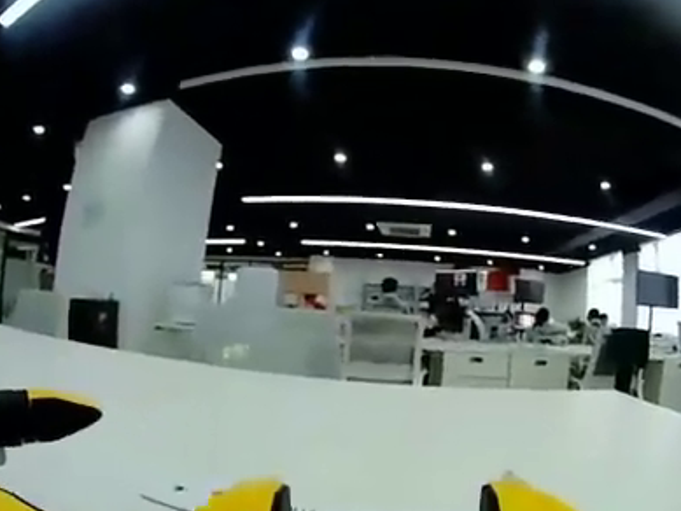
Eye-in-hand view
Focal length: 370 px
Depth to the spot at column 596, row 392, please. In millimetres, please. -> It's roughly 689 mm from the lens.
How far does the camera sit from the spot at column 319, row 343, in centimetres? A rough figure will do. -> 112 cm.
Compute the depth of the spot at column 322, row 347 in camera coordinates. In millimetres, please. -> Somewhere near 1114 mm.
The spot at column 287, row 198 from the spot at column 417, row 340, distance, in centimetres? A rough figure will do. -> The distance is about 338 cm.
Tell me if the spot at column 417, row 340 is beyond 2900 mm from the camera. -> No
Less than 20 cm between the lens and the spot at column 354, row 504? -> No
